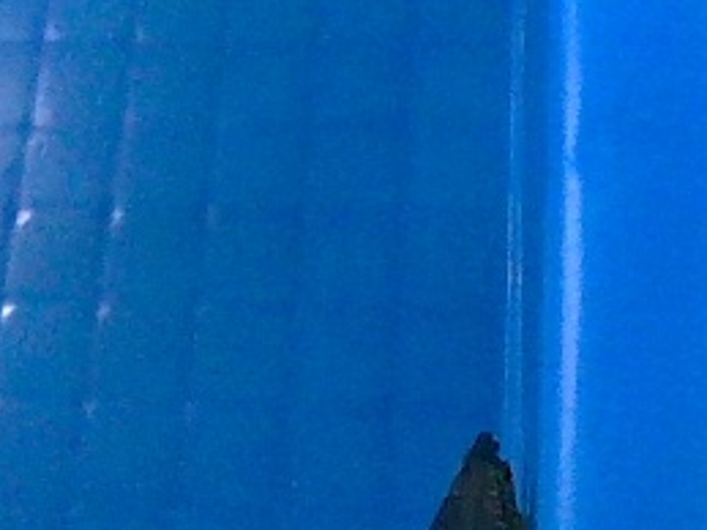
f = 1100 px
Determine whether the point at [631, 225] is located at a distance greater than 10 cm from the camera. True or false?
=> false
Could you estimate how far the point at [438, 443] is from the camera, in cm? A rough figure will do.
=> Around 22 cm.
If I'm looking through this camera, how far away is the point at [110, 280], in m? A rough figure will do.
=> Roughly 0.24 m.
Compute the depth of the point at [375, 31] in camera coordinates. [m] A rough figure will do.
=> Somewhere near 0.24 m.
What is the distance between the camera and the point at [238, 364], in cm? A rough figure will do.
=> 23 cm.
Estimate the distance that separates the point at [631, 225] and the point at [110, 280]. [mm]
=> Looks like 184 mm.
